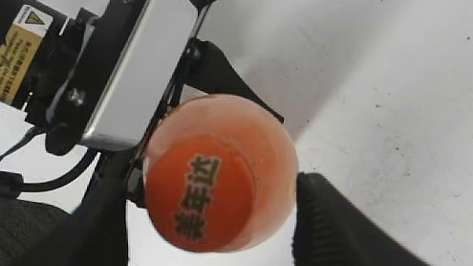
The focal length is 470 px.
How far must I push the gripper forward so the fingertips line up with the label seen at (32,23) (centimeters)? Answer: Something like 12.8 centimeters.
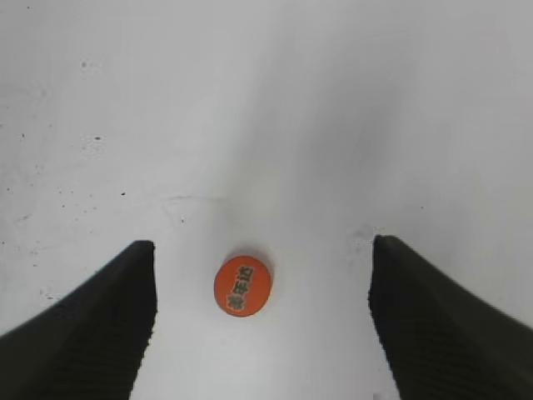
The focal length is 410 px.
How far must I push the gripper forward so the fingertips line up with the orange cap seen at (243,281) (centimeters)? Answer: Something like 6.6 centimeters.
